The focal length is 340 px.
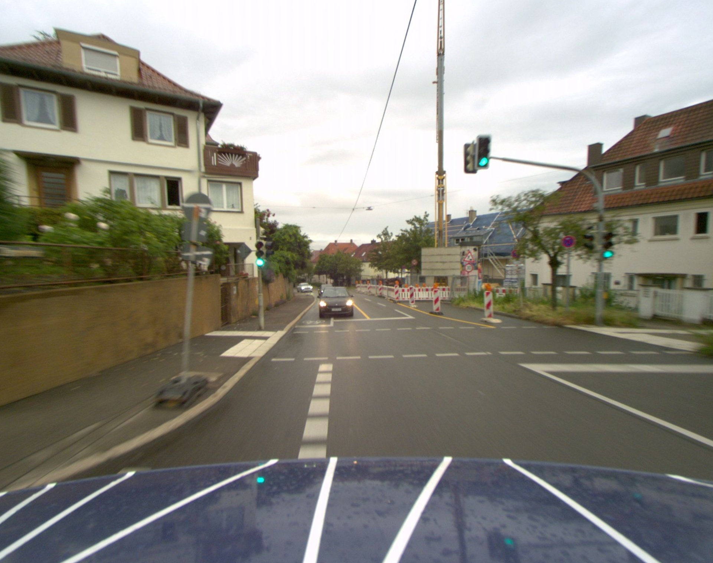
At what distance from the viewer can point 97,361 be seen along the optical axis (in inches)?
212

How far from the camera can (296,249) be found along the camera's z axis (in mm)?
31372

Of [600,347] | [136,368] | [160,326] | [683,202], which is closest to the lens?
[136,368]

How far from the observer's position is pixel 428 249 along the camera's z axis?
94.9 feet

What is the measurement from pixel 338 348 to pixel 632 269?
62.8 feet

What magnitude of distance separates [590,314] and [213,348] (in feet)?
39.5

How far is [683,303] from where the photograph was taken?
1257 cm

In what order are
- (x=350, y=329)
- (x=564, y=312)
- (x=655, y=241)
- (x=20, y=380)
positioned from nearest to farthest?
1. (x=20, y=380)
2. (x=350, y=329)
3. (x=564, y=312)
4. (x=655, y=241)

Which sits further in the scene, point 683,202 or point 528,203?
point 683,202

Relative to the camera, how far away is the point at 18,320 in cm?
399

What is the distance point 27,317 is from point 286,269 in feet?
82.5

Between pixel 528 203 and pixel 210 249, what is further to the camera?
pixel 528 203

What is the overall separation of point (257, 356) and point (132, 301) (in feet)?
9.67

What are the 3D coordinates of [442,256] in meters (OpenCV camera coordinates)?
(6.93, -2.05, 28.49)

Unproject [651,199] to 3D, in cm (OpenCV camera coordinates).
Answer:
(1531, -427, 1887)

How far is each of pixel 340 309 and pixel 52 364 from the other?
12.7m

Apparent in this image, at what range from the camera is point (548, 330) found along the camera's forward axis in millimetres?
12293

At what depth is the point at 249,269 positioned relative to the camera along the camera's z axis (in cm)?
1674

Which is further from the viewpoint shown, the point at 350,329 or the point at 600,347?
the point at 350,329

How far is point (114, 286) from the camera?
6.71m

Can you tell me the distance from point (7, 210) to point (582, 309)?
16.7 metres

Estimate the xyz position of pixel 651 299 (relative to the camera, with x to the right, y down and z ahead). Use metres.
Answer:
(11.10, 0.69, 13.62)

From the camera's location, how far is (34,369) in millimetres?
4201
